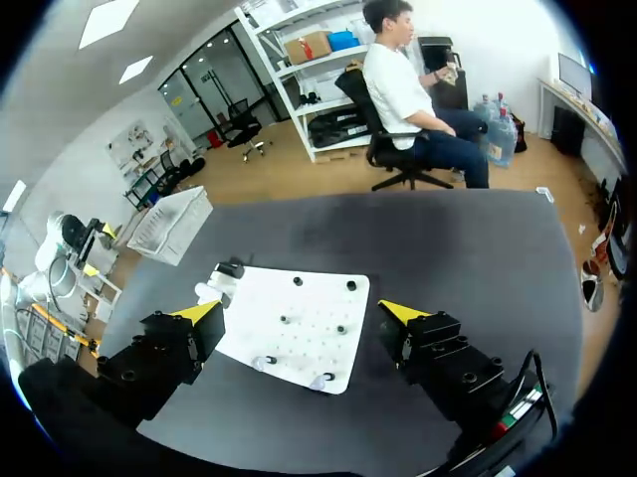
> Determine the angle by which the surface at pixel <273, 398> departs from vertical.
About 90°.
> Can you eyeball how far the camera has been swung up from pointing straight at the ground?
About 44°.
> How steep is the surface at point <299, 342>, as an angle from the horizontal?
About 0°.
